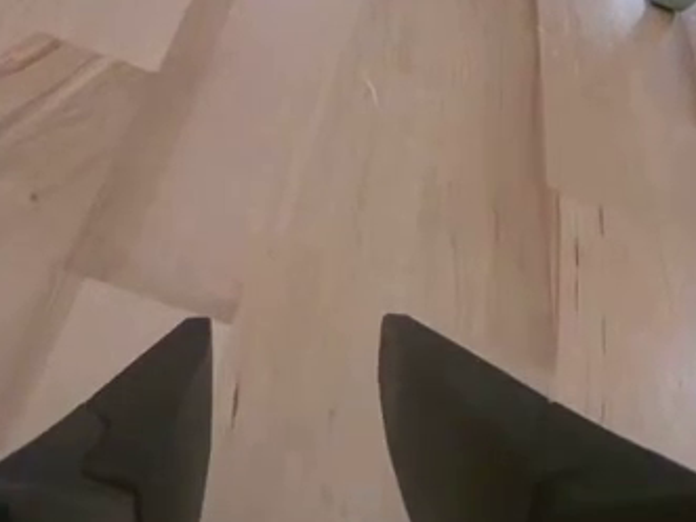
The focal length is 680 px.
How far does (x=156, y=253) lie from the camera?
0.588ft

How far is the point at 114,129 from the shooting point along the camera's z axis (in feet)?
0.64

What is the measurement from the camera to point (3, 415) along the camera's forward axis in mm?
144

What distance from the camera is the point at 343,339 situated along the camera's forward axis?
188 mm

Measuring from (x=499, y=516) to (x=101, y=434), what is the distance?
4.1cm

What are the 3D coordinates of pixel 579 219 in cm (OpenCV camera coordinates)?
(7.7, -1.4, 24.7)

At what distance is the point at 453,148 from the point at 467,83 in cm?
3.8

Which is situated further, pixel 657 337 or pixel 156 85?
pixel 657 337

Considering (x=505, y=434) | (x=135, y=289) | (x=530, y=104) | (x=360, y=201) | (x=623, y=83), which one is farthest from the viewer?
(x=623, y=83)

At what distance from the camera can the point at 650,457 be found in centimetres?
7.2

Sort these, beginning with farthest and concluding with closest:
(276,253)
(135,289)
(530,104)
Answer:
1. (530,104)
2. (276,253)
3. (135,289)

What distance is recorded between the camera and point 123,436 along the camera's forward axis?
0.07m

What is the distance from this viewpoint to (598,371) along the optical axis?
214 millimetres

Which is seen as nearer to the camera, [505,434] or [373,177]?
[505,434]

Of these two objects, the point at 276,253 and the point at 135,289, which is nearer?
the point at 135,289

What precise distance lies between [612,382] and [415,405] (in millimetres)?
138

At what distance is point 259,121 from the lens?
0.714 ft

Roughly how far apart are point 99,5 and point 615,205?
0.19 m

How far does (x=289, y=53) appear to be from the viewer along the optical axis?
24.0 cm

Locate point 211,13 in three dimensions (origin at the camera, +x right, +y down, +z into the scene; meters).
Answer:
(-0.049, -0.088, 0.236)

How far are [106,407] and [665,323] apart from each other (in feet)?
0.68

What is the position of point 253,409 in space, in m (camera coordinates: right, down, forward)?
(-0.023, 0.036, 0.168)

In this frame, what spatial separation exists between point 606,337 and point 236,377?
117mm
